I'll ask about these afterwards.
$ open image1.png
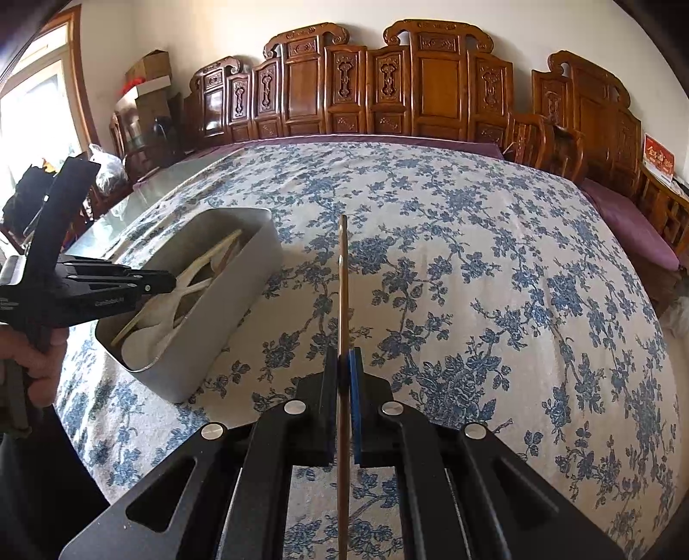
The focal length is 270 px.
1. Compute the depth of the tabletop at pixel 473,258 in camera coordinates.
0.264 meters
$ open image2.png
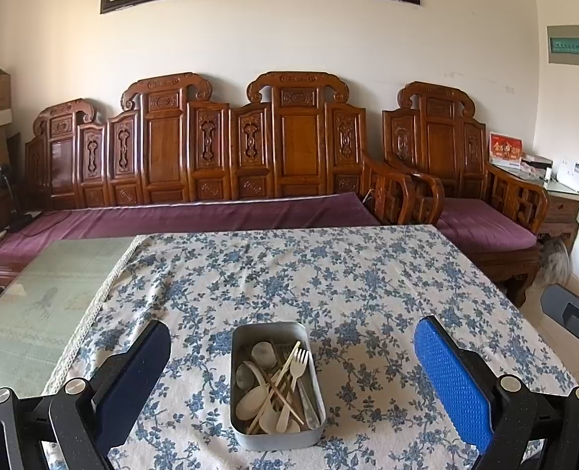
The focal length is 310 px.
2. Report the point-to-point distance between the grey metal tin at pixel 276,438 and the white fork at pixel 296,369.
0.147 meters
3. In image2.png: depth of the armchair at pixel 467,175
1.566 meters
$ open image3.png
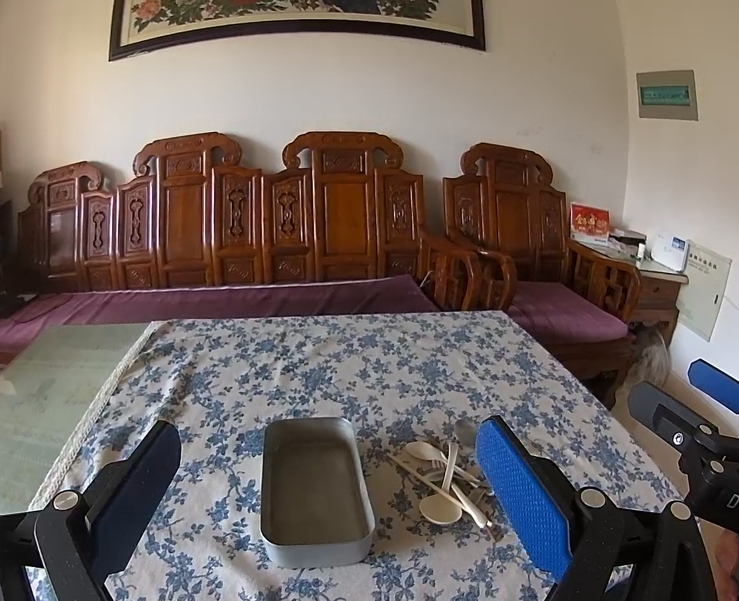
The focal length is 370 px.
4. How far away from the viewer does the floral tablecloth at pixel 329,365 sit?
0.727 meters
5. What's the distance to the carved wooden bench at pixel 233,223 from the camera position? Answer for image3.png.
1.479 meters
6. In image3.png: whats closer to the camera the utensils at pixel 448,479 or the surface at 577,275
The utensils at pixel 448,479
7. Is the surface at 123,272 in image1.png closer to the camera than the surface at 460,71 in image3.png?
Yes
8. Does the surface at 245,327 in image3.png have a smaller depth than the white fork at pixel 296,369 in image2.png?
No
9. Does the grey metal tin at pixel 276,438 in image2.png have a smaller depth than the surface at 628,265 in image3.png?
Yes
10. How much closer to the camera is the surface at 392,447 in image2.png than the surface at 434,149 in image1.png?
0.222 meters
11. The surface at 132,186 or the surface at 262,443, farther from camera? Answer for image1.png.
The surface at 132,186
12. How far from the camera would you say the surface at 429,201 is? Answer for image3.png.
1.657 meters
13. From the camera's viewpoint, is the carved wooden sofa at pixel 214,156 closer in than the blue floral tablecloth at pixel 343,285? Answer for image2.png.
No
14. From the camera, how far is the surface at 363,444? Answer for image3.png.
0.523 meters
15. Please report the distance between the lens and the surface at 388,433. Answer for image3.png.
0.551 meters
